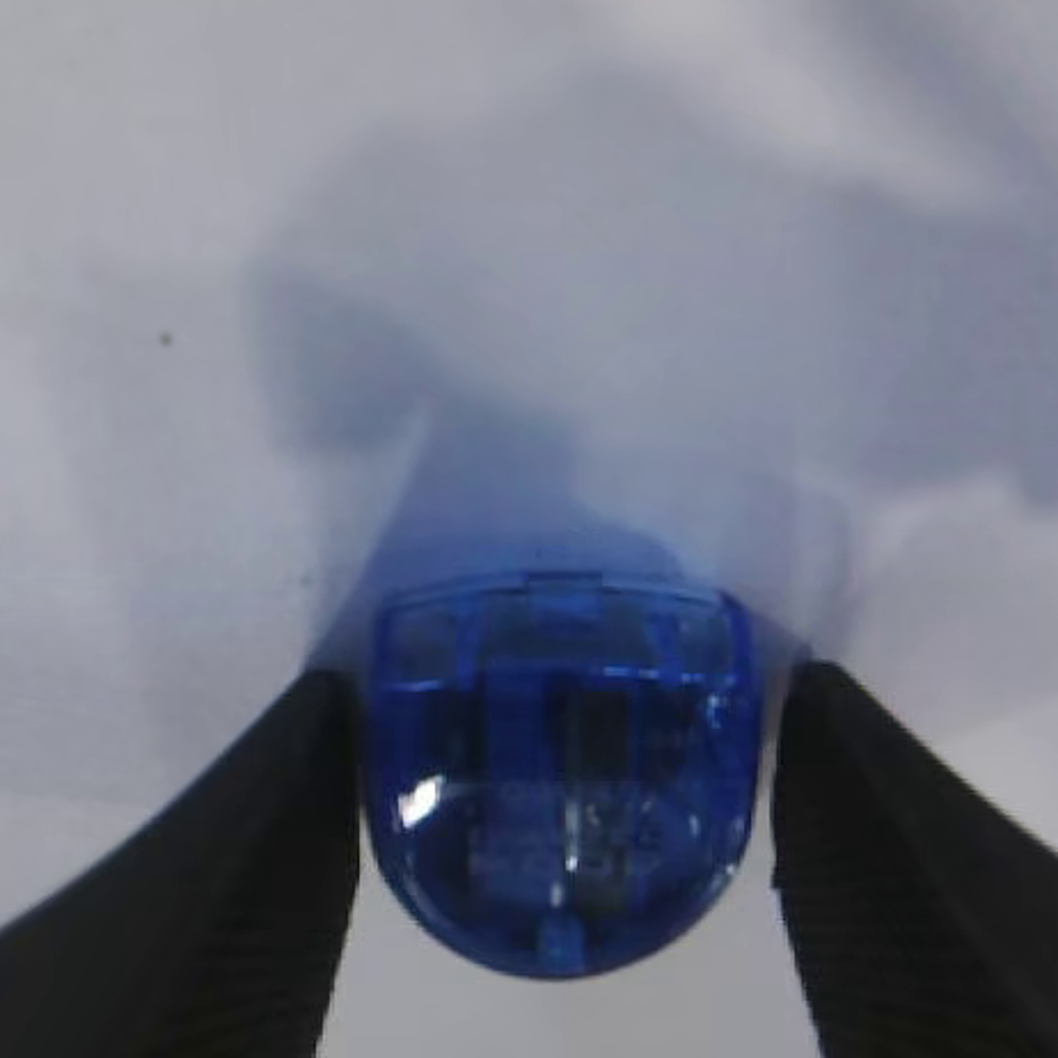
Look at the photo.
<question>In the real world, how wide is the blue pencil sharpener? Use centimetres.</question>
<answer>3.7 centimetres</answer>
